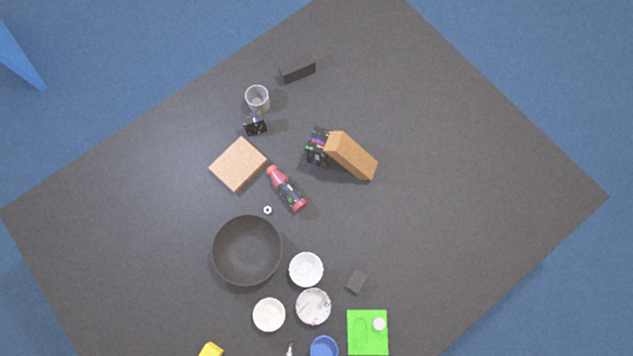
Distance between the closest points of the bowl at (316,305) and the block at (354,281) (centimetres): 5.5
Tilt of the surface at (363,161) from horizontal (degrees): 49
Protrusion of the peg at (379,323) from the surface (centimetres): 2.6
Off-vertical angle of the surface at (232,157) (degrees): 90
